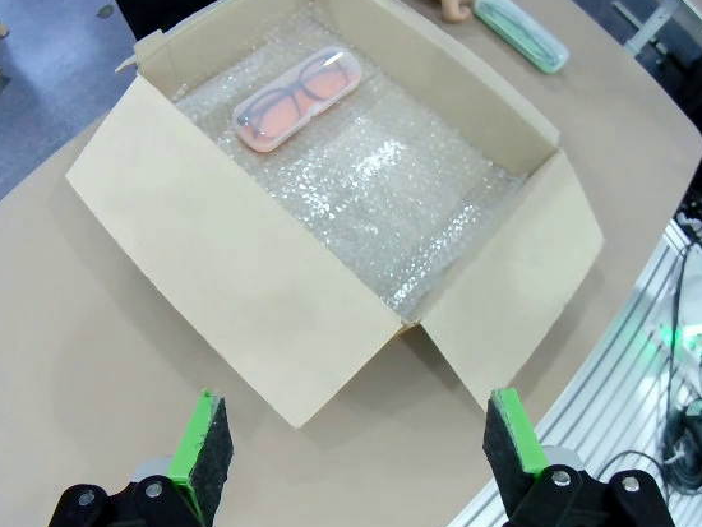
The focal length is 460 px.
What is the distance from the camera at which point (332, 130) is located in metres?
0.500

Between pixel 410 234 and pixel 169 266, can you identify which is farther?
pixel 410 234

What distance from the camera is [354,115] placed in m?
0.510

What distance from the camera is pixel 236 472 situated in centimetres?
39.7

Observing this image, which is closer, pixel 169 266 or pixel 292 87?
pixel 169 266

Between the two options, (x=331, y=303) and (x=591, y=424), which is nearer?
(x=331, y=303)

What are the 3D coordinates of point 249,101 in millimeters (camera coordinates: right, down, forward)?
(-109, -176, 472)

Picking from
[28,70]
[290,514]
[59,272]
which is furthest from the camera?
[28,70]

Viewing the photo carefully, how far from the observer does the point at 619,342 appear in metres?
0.667

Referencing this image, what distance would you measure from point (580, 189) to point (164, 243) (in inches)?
16.28

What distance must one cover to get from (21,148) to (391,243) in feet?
5.219

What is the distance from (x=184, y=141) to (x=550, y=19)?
62.6cm

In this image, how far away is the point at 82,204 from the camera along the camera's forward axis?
444mm

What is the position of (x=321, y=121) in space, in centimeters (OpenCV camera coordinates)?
(-3.3, -15.8, 50.1)

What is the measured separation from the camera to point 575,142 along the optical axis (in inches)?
22.61

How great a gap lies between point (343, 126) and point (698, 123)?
1782mm

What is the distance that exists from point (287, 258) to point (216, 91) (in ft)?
0.776

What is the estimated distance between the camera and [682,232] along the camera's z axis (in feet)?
2.542

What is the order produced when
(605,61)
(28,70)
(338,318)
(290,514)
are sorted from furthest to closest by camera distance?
(28,70) > (605,61) > (290,514) > (338,318)

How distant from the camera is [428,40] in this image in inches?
18.10

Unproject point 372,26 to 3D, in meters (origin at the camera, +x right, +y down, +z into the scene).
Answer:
(0.026, -0.278, 0.495)

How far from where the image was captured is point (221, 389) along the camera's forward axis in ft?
1.367

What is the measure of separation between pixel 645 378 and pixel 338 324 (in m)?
0.606
